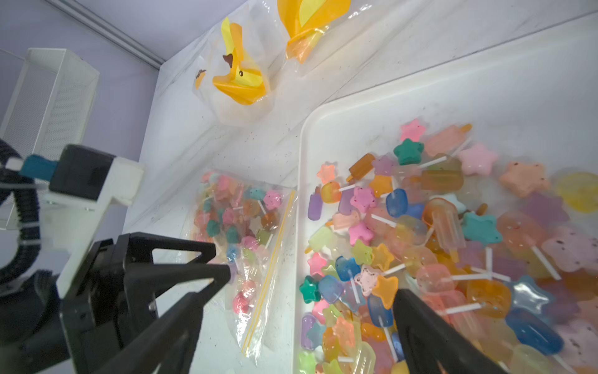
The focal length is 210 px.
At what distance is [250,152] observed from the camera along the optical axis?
0.322m

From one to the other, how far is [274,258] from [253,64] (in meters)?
0.244

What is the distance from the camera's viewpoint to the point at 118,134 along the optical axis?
580mm

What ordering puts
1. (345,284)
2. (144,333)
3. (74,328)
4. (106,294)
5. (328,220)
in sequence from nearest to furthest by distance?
(144,333) → (74,328) → (106,294) → (345,284) → (328,220)

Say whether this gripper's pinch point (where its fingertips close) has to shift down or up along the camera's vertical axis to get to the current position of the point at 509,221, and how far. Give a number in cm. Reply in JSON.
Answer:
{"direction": "up", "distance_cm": 2.6}

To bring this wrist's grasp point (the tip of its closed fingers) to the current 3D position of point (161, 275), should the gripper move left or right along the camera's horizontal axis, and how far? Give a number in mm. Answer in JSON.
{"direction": "left", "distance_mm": 98}

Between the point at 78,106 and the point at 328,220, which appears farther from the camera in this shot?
the point at 78,106

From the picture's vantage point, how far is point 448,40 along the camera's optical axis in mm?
195

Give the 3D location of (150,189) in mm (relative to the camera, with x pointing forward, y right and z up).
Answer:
(500, -343, -17)

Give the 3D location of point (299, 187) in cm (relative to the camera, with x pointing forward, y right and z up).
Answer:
(24.9, 0.6, -0.5)

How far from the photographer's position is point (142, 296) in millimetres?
144

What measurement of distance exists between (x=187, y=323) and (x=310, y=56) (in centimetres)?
30.4

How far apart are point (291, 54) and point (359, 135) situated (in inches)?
5.06

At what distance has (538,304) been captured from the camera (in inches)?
4.84

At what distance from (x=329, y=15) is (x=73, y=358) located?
32.8cm

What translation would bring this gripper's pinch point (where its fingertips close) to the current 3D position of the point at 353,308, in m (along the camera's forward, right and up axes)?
(0.084, 0.050, -0.050)

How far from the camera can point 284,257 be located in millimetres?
250

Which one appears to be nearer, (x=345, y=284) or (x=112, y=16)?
(x=345, y=284)

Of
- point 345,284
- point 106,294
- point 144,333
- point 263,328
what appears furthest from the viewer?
point 263,328

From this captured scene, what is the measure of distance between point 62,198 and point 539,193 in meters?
0.309

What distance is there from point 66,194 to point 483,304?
0.904 feet

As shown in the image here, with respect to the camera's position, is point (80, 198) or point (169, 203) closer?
point (80, 198)

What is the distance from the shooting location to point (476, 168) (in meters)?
0.157

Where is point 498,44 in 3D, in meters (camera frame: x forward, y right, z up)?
(0.174, 0.170, 0.107)

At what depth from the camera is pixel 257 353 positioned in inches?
9.61

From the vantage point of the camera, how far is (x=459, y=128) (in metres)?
0.175

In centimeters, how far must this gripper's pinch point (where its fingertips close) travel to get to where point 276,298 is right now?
16.9
